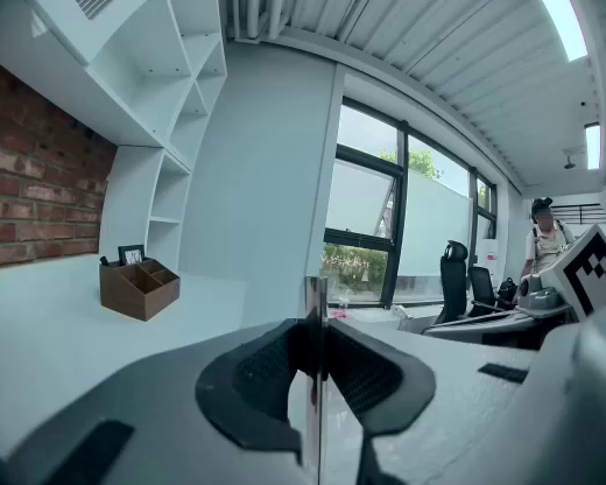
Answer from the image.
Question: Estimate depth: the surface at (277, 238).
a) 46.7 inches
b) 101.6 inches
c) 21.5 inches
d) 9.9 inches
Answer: a)

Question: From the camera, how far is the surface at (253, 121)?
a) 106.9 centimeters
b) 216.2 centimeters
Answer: a)

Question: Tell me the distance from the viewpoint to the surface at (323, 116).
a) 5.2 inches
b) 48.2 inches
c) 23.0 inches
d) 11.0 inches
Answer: b)

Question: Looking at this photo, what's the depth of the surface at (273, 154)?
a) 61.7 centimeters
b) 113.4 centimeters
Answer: b)

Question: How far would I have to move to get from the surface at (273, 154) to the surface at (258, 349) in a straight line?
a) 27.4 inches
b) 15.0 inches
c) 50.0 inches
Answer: c)

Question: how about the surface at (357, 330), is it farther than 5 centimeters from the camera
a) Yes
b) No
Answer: a)

